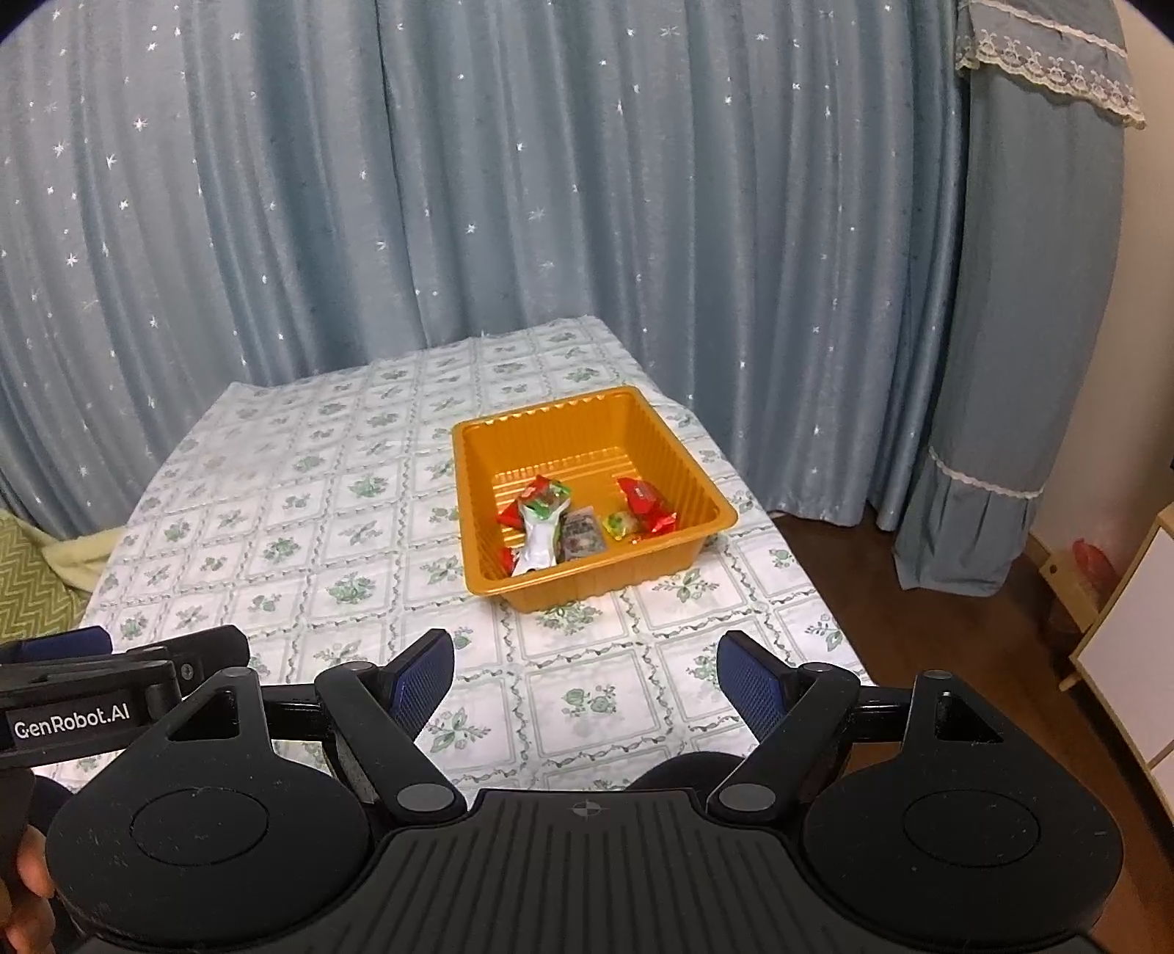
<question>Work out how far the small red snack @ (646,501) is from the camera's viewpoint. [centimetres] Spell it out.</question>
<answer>Forty-eight centimetres.</answer>
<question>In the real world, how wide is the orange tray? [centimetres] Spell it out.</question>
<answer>Twenty-two centimetres.</answer>
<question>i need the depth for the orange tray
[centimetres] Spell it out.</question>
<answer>Sixty-three centimetres.</answer>
